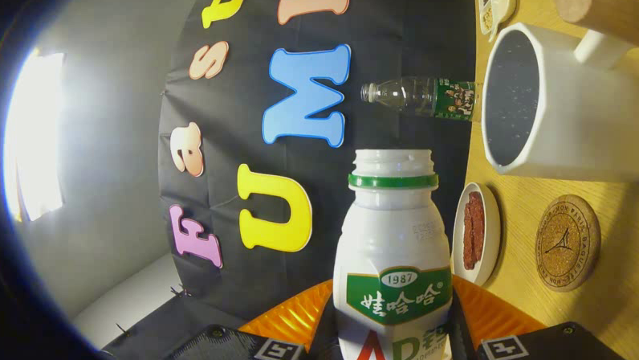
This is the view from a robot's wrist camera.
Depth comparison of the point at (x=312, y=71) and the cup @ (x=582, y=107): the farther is the point at (x=312, y=71).
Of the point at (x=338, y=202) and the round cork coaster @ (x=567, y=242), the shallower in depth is the round cork coaster @ (x=567, y=242).
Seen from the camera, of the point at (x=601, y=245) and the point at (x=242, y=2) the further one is the point at (x=242, y=2).
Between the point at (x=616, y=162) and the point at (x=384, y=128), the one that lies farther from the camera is the point at (x=384, y=128).
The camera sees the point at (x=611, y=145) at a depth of 5.5 centimetres.
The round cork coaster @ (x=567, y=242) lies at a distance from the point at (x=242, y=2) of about 124.6 centimetres.
